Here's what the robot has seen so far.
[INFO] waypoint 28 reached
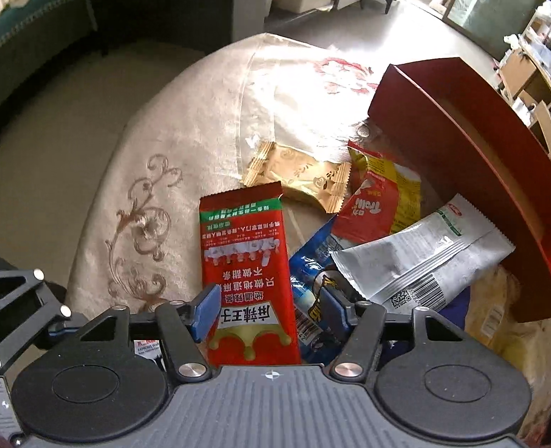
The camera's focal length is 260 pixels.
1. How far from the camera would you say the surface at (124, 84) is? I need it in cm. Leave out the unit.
58.8
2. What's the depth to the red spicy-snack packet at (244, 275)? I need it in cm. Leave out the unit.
14.8
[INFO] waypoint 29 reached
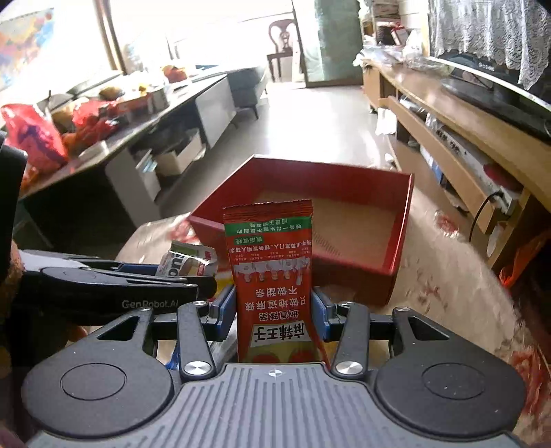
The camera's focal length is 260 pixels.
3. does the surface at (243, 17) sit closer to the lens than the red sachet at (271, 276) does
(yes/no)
No.
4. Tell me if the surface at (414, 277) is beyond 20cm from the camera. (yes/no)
Yes.
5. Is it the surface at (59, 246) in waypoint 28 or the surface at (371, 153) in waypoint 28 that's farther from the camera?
surface at (59, 246) in waypoint 28
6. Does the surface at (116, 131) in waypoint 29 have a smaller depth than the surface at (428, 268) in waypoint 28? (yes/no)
No.
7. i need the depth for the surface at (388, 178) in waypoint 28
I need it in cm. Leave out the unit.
18.5
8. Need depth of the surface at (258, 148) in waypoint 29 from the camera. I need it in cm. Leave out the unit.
129.2
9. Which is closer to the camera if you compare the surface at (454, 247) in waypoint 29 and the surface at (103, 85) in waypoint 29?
surface at (454, 247) in waypoint 29
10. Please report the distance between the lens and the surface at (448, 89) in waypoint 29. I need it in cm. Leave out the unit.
52.6
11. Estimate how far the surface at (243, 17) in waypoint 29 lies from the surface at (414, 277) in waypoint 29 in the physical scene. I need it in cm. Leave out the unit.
381.5
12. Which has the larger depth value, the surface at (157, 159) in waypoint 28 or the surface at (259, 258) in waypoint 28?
surface at (157, 159) in waypoint 28
